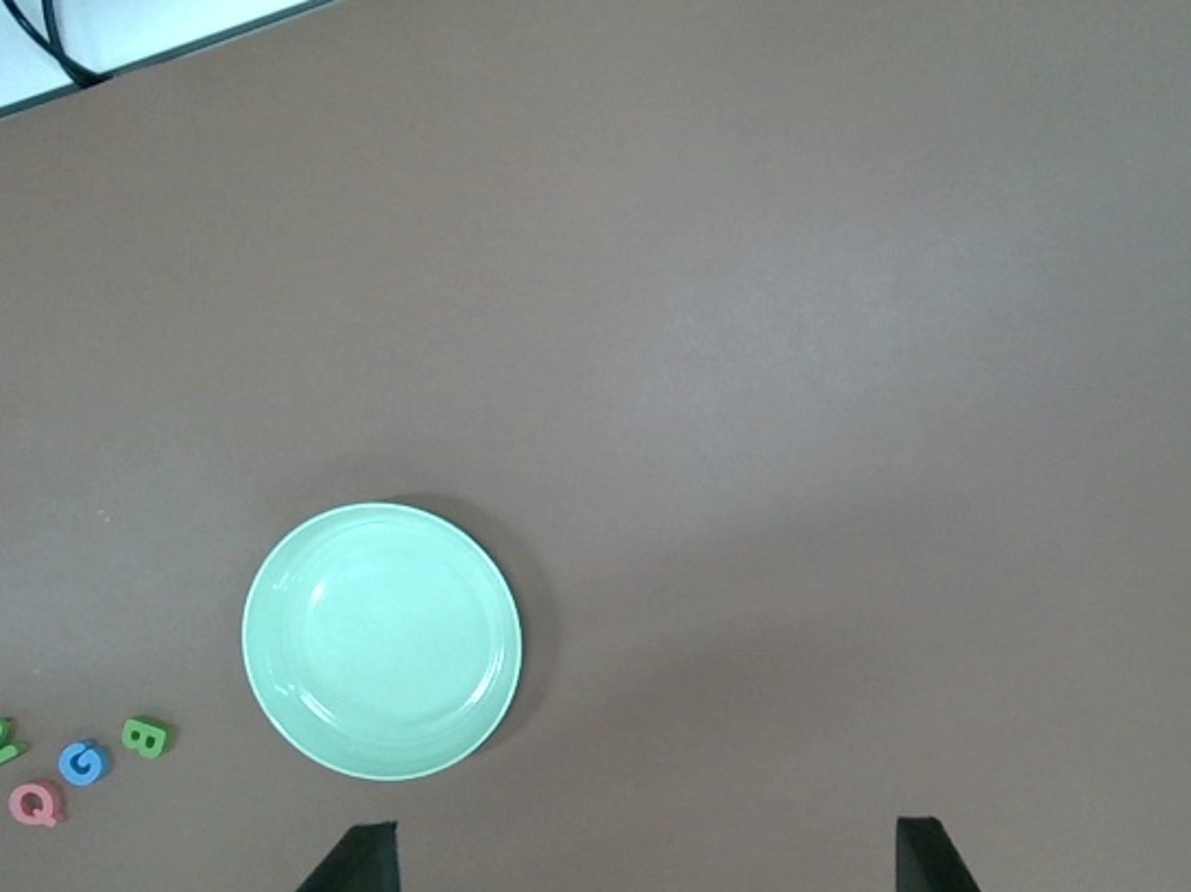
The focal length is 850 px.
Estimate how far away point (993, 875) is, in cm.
62.0
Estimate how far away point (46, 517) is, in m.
0.611
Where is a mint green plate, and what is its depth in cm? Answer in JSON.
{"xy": [380, 620], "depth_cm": 60.9}
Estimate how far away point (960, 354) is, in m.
0.584
